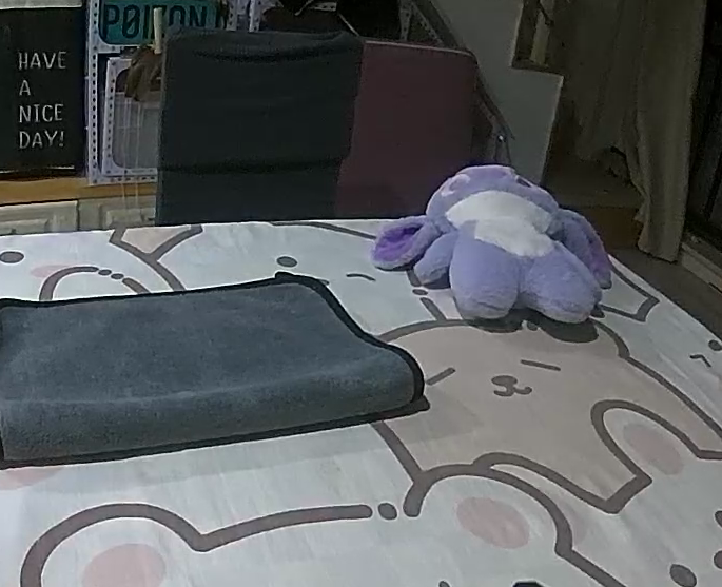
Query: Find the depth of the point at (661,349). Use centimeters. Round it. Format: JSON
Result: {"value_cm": 74}
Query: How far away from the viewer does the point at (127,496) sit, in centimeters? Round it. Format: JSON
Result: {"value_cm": 44}
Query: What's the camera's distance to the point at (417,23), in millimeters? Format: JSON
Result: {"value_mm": 2372}
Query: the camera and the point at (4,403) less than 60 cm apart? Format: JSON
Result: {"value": true}
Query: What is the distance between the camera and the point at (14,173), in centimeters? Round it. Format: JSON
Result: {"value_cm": 215}
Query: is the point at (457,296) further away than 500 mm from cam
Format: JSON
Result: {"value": true}
